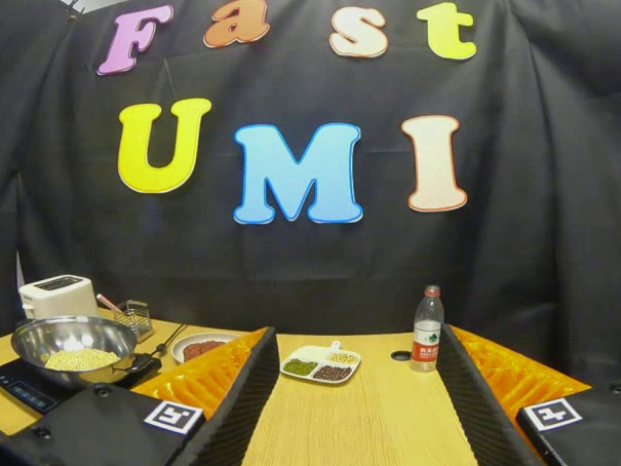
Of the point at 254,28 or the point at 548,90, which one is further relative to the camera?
the point at 254,28

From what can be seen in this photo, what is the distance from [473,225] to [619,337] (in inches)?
21.61

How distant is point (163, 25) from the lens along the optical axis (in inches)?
35.35

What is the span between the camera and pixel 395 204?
34.41 inches

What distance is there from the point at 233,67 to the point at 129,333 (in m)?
0.873

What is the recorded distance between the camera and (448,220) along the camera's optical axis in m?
0.861

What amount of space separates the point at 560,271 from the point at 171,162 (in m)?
1.132

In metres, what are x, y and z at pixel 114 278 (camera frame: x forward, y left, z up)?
(0.944, 0.648, -0.188)

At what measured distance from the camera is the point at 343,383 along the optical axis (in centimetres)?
61.8

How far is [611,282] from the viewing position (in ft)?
1.657

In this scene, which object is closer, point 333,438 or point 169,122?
point 333,438

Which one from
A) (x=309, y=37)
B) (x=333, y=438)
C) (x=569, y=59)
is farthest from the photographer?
(x=309, y=37)

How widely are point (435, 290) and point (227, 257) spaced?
568mm

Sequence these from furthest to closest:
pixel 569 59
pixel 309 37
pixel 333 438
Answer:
1. pixel 309 37
2. pixel 569 59
3. pixel 333 438

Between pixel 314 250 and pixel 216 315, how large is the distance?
371mm

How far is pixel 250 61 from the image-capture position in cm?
88.4

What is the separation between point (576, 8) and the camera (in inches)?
19.45

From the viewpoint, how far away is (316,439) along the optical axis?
1.425ft

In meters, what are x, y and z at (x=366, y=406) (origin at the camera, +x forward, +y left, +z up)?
(0.525, -0.089, -0.367)

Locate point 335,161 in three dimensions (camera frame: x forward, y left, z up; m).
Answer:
(0.878, -0.065, 0.220)

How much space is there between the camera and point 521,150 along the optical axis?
769mm

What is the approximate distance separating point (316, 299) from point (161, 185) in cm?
58.3

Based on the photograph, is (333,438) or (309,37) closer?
(333,438)
